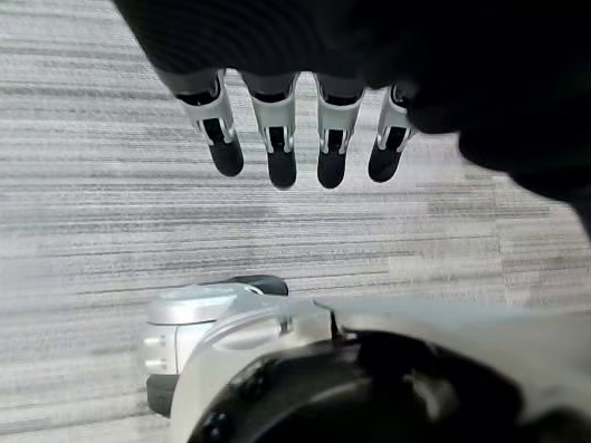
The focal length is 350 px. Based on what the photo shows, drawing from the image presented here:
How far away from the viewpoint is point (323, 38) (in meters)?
0.067

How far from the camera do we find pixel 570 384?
3.60 inches

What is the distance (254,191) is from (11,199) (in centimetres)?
33.9

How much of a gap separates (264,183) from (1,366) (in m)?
0.447

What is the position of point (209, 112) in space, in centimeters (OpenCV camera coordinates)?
(-3.1, -4.0, 13.1)

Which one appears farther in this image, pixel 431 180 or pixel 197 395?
pixel 431 180

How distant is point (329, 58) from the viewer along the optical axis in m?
0.074

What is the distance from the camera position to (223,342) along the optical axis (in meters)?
0.197

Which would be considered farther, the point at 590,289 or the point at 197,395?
the point at 590,289

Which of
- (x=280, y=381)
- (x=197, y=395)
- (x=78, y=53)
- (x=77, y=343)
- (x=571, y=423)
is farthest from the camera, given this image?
(x=78, y=53)

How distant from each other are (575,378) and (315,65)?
107 mm

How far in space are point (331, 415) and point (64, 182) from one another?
0.561m

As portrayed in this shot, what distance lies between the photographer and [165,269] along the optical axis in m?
0.540

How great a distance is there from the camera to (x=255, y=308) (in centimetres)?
29.0

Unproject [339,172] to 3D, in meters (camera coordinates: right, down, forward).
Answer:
(0.022, -0.024, 0.175)

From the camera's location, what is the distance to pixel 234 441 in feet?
0.347

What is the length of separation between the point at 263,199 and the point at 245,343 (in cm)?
42.3

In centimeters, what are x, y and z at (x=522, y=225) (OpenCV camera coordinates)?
(47.1, 1.0, 71.5)

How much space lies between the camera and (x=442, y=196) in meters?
0.680

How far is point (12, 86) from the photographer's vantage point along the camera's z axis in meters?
0.530

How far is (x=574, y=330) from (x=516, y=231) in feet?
2.293

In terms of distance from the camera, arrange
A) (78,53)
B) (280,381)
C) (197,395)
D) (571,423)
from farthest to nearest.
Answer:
(78,53)
(197,395)
(280,381)
(571,423)

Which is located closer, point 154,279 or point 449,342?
point 449,342
